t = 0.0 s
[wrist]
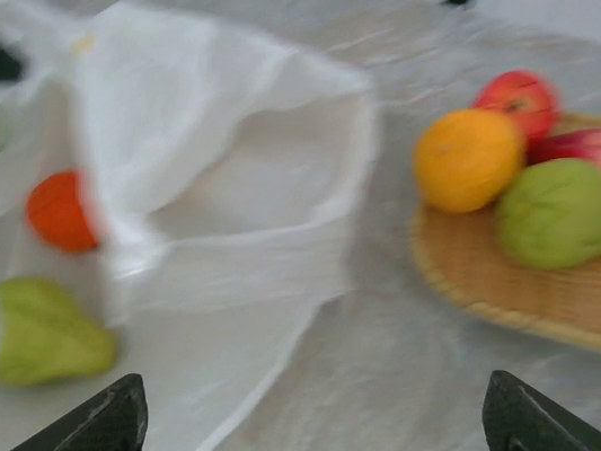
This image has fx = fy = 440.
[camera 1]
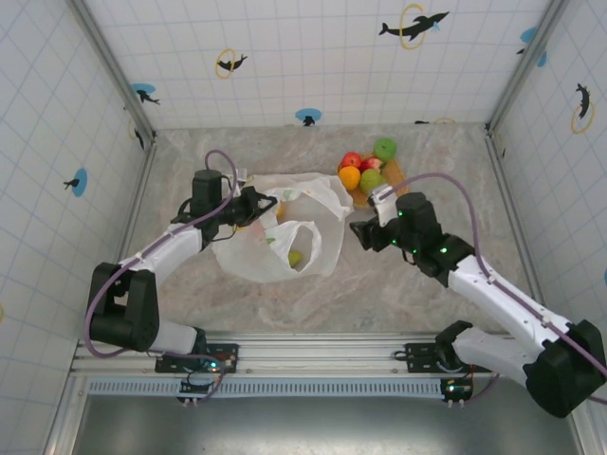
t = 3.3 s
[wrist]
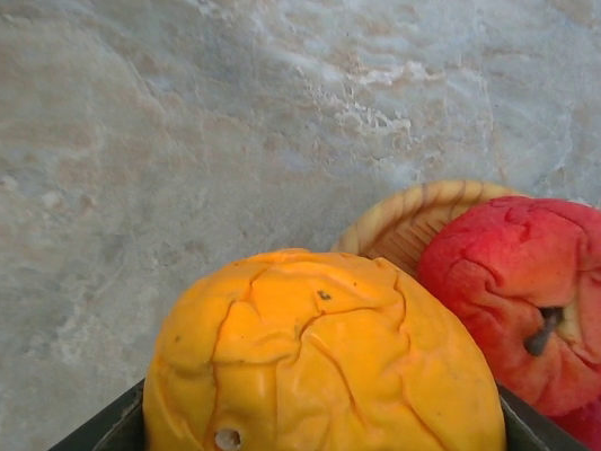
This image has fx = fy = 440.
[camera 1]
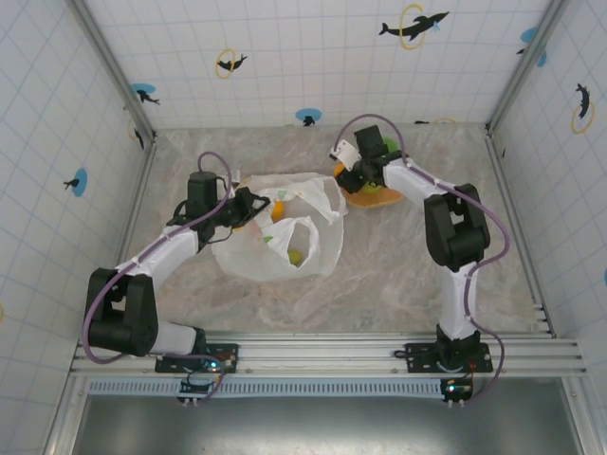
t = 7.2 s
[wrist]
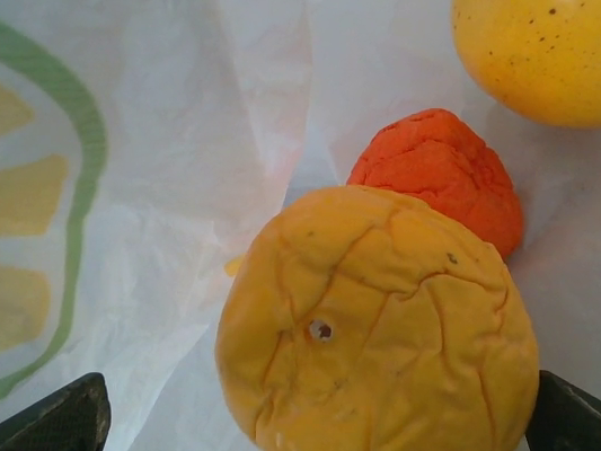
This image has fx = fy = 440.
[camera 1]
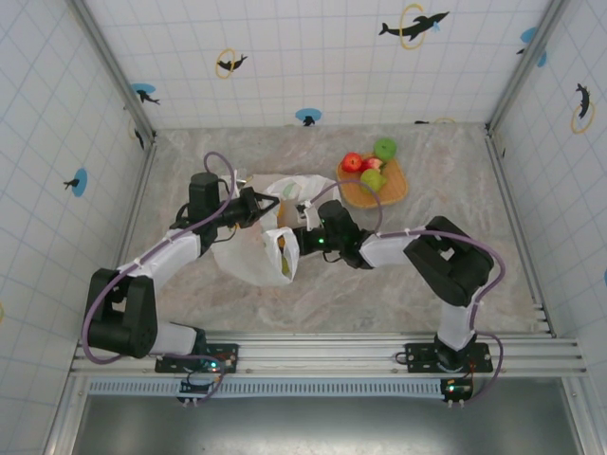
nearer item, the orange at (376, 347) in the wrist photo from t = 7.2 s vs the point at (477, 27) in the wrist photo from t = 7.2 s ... the orange at (376, 347) in the wrist photo from t = 7.2 s
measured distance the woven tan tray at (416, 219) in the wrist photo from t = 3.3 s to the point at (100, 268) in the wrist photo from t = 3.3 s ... 11.5 cm
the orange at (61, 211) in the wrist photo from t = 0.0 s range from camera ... 32.3 cm
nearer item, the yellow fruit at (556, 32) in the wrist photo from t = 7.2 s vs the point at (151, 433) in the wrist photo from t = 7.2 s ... the yellow fruit at (556, 32) in the wrist photo from t = 7.2 s
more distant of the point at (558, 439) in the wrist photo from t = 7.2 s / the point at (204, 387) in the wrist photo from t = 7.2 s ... the point at (204, 387) in the wrist photo from t = 7.2 s
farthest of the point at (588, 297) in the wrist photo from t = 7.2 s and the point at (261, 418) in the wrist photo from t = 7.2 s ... the point at (588, 297) in the wrist photo from t = 7.2 s
